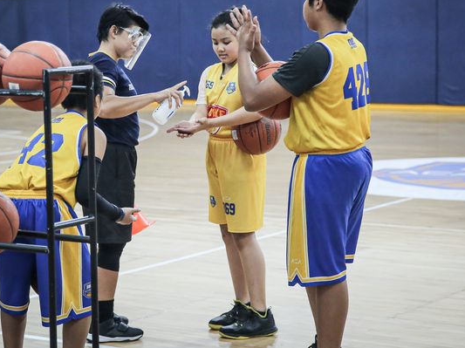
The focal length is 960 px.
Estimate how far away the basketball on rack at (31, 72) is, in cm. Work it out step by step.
Edges: (1, 75), (72, 76)
Physical size ≈ 26.3 cm
Size in the image = √((72 − 1)² + (76 − 75)²) = 71 px
Depth = focal length × physical size / size in the image = 960 × 26.3 / 71 = 355.6 cm
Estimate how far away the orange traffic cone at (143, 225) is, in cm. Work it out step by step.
Edges: (132, 235), (153, 221)
Physical size ≈ 12.3 cm
Size in the image = √((153 − 132)² + (235 − 221)²) = 25 px
Depth = focal length × physical size / size in the image = 960 × 12.3 / 25 = 472.3 cm
